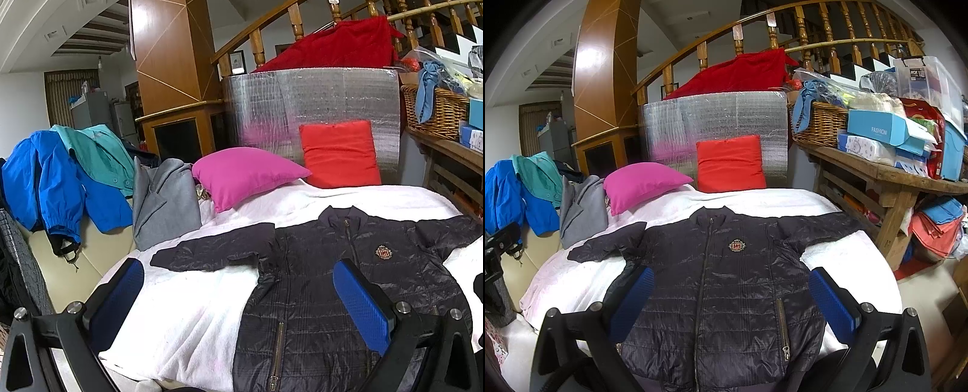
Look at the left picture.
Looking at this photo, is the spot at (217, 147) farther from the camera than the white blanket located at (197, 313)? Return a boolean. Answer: True
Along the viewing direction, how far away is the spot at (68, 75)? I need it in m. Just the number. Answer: 2.915
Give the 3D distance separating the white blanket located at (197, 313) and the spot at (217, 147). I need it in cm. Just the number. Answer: 91.7
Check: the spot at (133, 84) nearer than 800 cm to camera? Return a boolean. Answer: True
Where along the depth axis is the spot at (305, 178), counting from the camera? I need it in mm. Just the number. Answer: 1054
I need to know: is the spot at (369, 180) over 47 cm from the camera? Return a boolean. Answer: True
